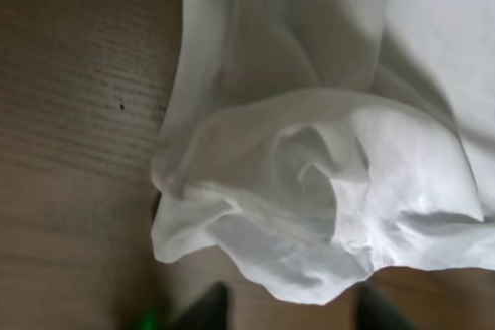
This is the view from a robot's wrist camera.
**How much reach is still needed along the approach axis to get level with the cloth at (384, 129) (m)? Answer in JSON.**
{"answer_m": 0.099}

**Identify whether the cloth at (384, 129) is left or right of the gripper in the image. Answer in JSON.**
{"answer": "right"}

